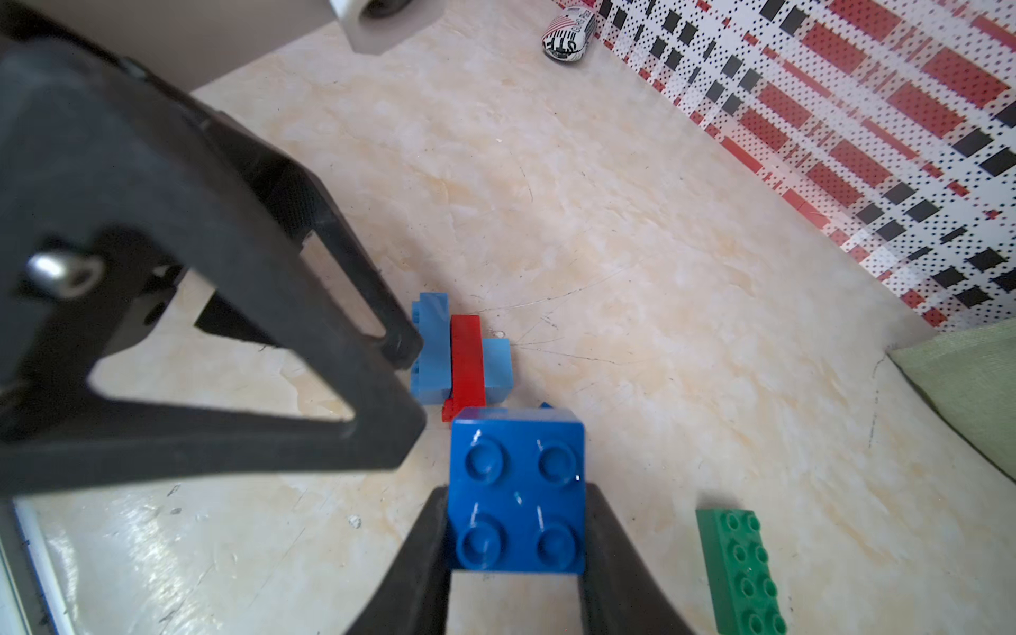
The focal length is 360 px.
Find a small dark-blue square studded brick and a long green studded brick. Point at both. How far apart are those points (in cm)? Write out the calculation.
Small dark-blue square studded brick: at (516, 472), depth ≈ 8.0 cm
Long green studded brick: at (742, 587), depth ≈ 20.9 cm
Offset across the image ≈ 17.9 cm
Depth offset = 20.9 − 8.0 = 12.9 cm
Straight-line distance = √(offset across the image² + depth offset²) = √(17.9² + 12.9²) = 22.1 cm
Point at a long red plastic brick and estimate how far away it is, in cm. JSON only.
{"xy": [467, 338], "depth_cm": 23.2}
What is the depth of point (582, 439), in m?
0.083
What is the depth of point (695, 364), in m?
0.311
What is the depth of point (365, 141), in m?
0.338
